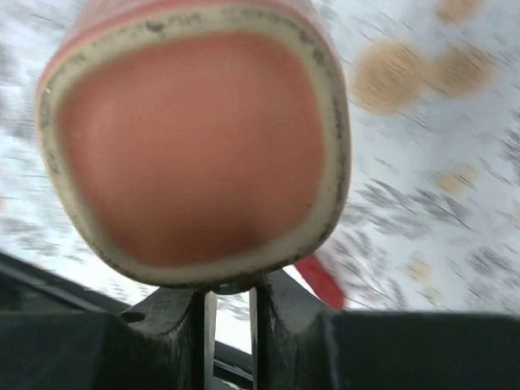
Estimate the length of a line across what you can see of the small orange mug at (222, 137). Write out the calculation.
True size ≈ 6.5 cm
Opposite edges: (39, 137), (349, 137)
Apparent size = 349 - 39 = 310 px
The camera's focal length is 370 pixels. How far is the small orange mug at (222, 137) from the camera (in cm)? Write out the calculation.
Distance = focal length × true size / apparent size = 370 × 6.5 / 310 = 7.8 cm
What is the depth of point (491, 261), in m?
0.234
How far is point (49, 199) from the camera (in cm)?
41.6
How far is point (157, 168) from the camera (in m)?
0.081
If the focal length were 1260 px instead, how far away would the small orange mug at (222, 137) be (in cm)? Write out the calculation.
Distance = focal length × true size / apparent size = 1260 × 6.5 / 310 = 26.4 cm
